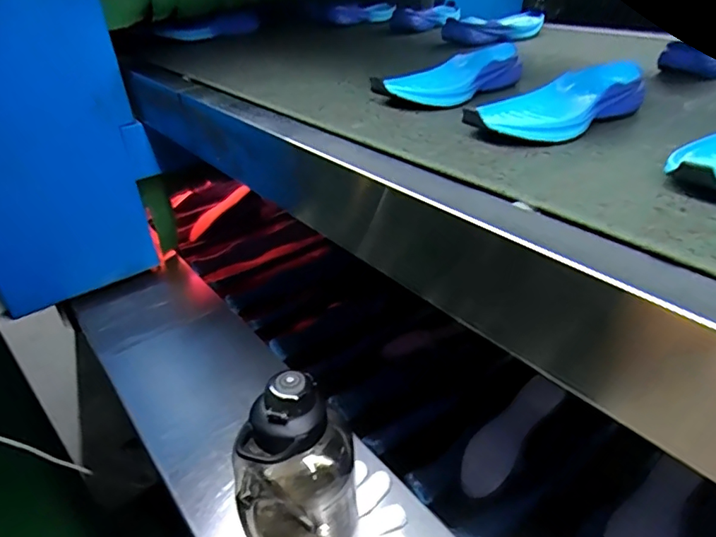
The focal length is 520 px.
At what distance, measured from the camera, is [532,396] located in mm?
721

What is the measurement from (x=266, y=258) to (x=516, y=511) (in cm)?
74.7

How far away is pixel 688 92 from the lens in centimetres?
62.9

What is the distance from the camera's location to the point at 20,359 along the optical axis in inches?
37.11

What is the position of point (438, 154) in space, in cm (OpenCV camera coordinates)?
(7.7, -11.0, 49.8)

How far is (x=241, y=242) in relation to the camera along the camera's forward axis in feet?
3.987

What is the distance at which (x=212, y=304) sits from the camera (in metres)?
1.004

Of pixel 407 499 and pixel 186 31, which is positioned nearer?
pixel 407 499

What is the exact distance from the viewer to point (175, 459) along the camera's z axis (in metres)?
0.693

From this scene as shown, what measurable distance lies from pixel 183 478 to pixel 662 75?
827 millimetres

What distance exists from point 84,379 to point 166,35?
68.1 cm

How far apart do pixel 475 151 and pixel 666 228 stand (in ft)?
0.636

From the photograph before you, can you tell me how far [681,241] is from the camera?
13.33 inches

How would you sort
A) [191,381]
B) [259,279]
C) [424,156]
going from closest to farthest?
[424,156] < [191,381] < [259,279]

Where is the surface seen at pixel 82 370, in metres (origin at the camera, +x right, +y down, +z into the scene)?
(-0.538, 0.200, 1.009)

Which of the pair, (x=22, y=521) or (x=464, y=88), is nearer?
(x=464, y=88)

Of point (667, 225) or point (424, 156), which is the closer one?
point (667, 225)

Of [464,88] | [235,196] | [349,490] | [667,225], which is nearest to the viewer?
[667,225]

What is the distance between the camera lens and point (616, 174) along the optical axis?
1.443 feet

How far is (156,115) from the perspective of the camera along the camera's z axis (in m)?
0.845

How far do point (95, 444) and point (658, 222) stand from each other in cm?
113.5

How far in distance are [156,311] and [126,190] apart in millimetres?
231

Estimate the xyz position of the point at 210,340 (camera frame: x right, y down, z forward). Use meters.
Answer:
(-0.262, 0.128, 0.912)
